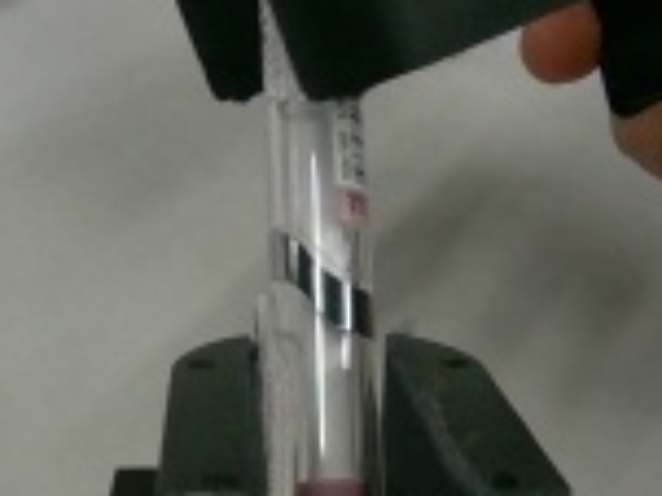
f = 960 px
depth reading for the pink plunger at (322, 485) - 89 millimetres
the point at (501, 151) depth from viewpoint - 256 millimetres
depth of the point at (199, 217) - 211 millimetres
